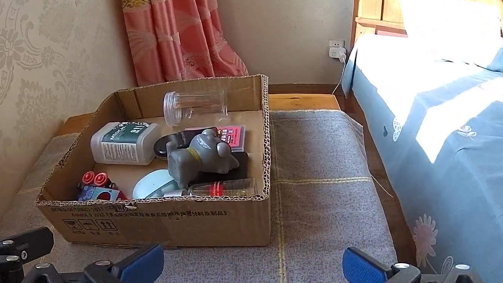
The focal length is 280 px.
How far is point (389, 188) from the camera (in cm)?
95.5
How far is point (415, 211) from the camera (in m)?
0.710
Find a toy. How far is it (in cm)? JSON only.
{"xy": [208, 153], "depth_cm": 28.8}
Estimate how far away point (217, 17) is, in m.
1.103
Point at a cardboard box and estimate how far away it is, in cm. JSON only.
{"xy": [181, 220], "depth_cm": 24.3}
